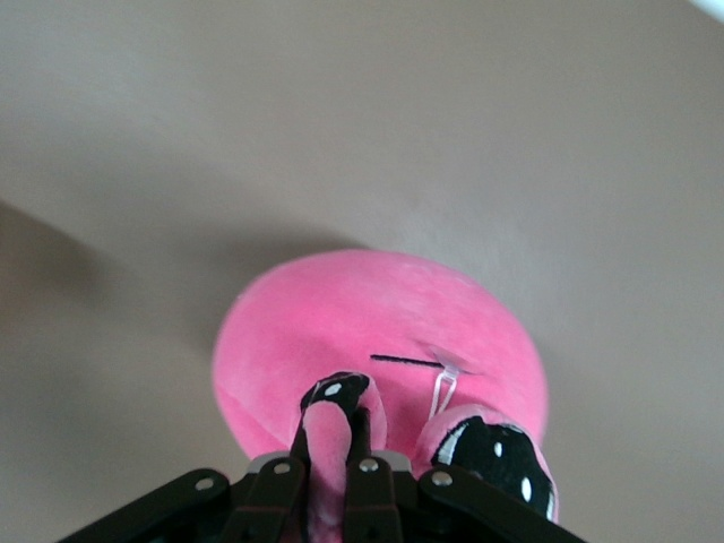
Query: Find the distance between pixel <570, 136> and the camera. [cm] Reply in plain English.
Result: It's about 38.6 cm away.
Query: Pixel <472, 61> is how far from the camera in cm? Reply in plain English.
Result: Somewhere near 37.7 cm.
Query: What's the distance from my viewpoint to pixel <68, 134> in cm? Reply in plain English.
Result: Estimated at 37.6 cm.
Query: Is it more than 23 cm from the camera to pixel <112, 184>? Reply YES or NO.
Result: YES
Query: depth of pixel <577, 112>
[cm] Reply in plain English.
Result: The depth is 38.3 cm.
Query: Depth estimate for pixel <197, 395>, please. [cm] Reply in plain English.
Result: 40.2 cm from the camera.
